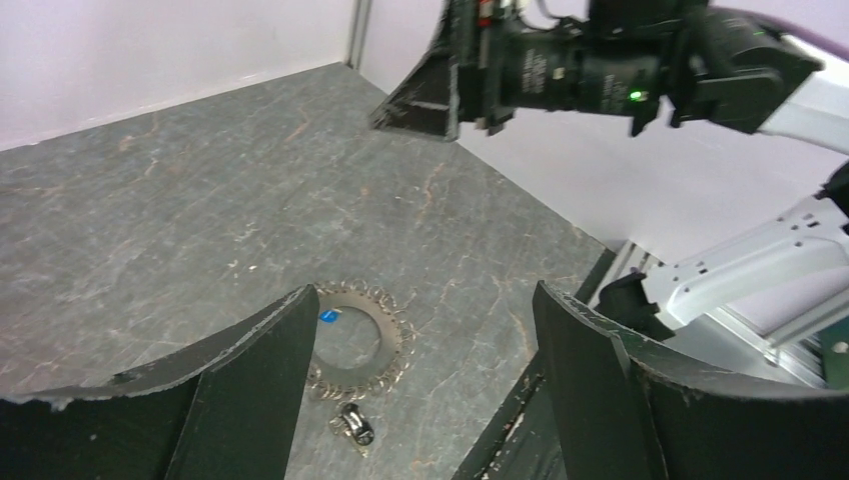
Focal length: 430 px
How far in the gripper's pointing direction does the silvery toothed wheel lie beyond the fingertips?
about 10.9 cm

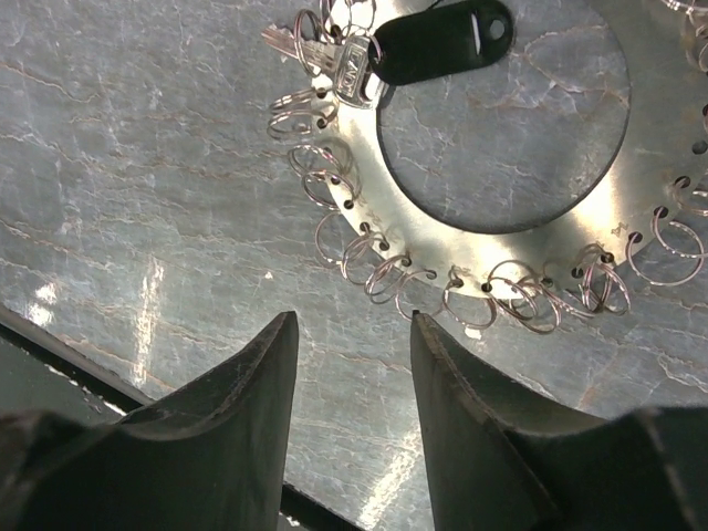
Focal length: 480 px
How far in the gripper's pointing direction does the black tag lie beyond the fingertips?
about 7.9 cm

